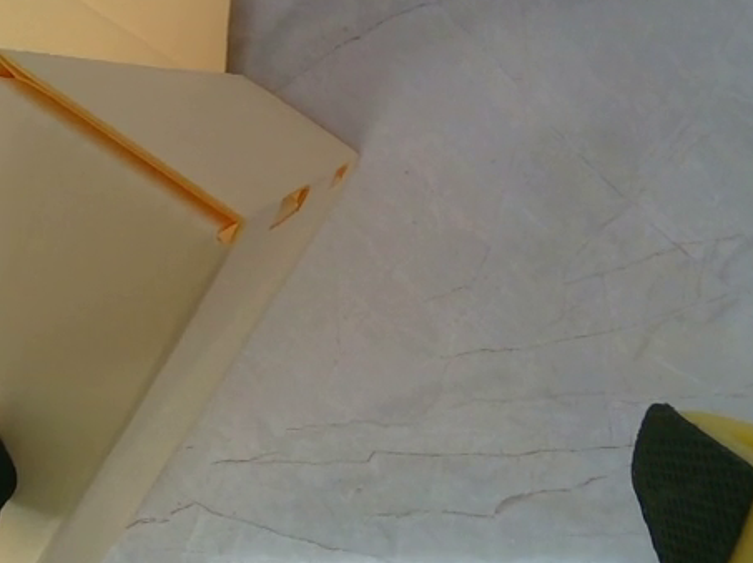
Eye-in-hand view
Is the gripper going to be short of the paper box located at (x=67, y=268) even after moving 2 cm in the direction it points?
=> no
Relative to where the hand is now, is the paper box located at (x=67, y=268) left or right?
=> Looks like left.
